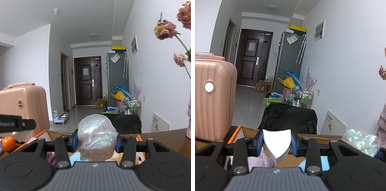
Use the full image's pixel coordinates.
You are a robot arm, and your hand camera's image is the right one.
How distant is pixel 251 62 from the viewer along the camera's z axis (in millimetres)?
4297

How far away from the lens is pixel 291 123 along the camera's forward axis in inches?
45.50

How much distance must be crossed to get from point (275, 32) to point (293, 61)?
203.3 centimetres

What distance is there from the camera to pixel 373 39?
32.66 inches

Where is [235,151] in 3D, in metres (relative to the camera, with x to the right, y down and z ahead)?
(-0.037, 0.038, 0.074)

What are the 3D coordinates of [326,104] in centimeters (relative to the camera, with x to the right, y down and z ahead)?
(46.2, 10.5, 157.6)

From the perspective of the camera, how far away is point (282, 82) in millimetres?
2682

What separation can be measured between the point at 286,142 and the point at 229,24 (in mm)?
3867

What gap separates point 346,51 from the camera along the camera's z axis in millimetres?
1242

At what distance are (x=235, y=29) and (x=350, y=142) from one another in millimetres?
4253

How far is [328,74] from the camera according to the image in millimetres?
1621

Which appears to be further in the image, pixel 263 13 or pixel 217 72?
pixel 263 13

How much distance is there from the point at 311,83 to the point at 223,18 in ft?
7.98

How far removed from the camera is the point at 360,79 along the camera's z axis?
1.00 metres

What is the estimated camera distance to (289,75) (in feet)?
8.64

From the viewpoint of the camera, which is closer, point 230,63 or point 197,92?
point 197,92

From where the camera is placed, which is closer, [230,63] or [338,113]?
[230,63]
